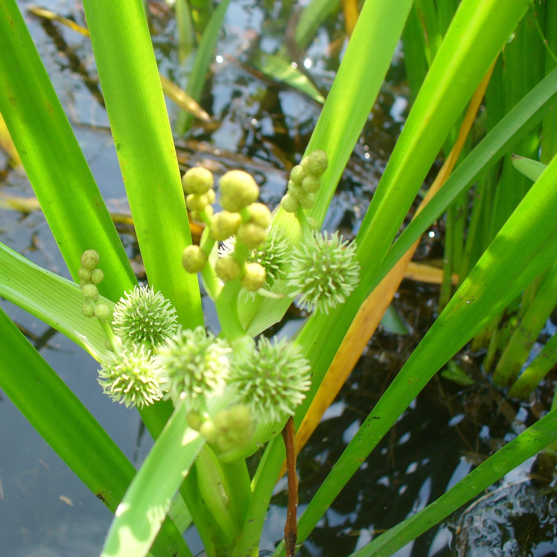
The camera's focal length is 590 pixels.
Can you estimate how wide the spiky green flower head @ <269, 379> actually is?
1.9 centimetres
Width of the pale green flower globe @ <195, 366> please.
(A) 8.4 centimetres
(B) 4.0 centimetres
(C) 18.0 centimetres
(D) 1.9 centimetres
(D) 1.9 centimetres
